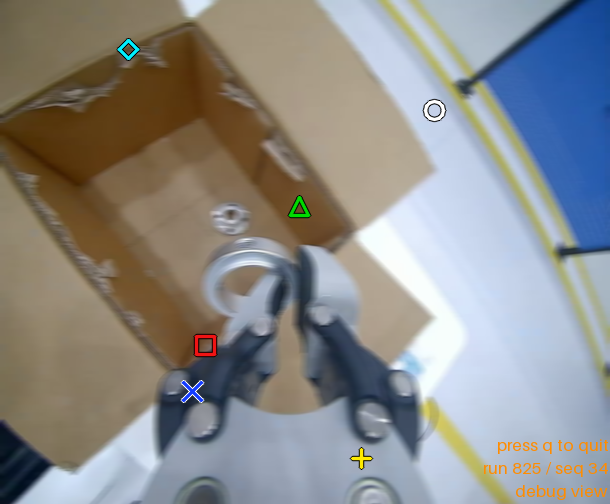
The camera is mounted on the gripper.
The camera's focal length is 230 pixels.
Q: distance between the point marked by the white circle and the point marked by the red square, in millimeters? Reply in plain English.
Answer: The distance of the point marked by the white circle from the point marked by the red square is about 1863 mm.
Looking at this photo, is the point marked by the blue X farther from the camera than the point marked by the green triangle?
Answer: No.
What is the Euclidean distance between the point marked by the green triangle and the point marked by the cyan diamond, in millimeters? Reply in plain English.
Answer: The actual distance between the point marked by the green triangle and the point marked by the cyan diamond is close to 255 mm.
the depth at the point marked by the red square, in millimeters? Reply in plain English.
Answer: The depth of the point marked by the red square is 287 mm.
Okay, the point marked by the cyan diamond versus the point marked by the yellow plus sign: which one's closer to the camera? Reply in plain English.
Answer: Between the point marked by the cyan diamond and the point marked by the yellow plus sign, the one more in the foreground is the point marked by the yellow plus sign.
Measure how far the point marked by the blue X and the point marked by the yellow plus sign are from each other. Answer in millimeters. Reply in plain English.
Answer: The vector from the point marked by the blue X to the point marked by the yellow plus sign has a length of 50 mm.
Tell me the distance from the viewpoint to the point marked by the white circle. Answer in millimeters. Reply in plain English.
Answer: From the viewpoint of this photo, the point marked by the white circle is 1458 mm away.
